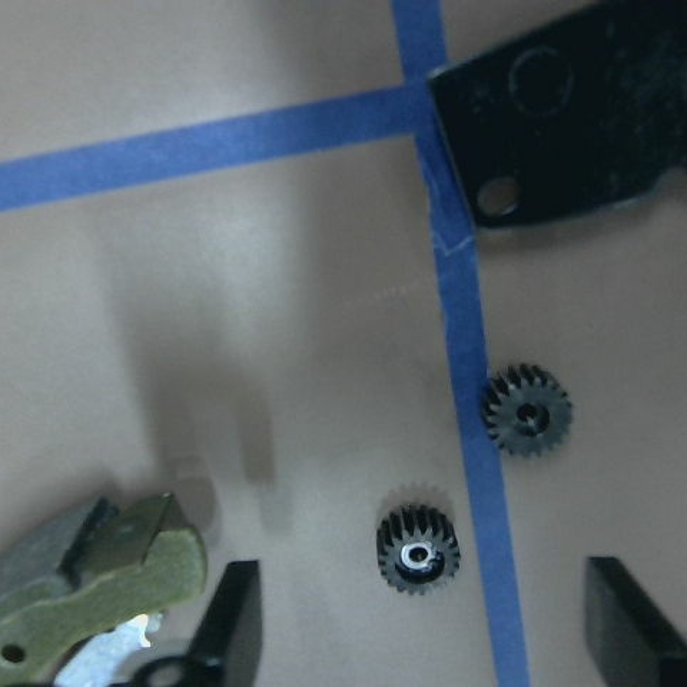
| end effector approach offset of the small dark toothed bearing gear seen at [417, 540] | 1.4 cm |
